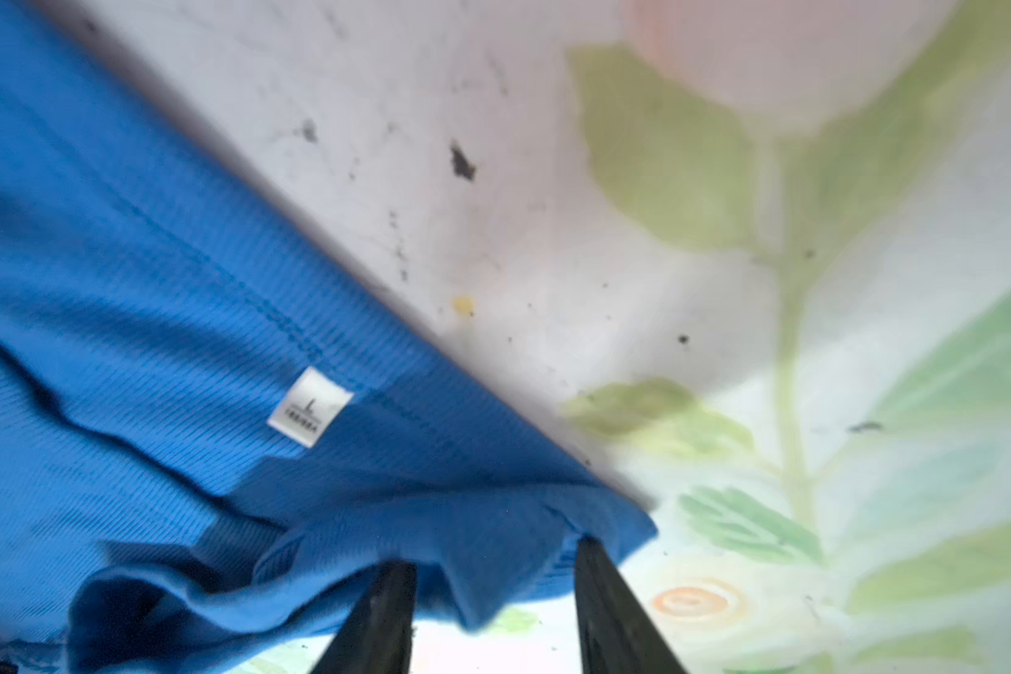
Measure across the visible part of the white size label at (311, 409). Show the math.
Real size: about 1.2 cm
Edge pixels: (288, 392), (330, 423)
Size in the image = sqrt((330 - 288)^2 + (423 - 392)^2) = 52 px
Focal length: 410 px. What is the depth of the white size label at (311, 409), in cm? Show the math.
Distance from the camera = focal length * real size / size in the image = 410 * 1.2 / 52 = 9.5 cm
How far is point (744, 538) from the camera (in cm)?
11.5
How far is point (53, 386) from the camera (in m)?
0.10
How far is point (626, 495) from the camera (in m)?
0.11
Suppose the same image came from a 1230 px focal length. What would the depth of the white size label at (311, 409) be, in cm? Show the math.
Distance from the camera = focal length * real size / size in the image = 1230 * 1.2 / 52 = 28.4 cm
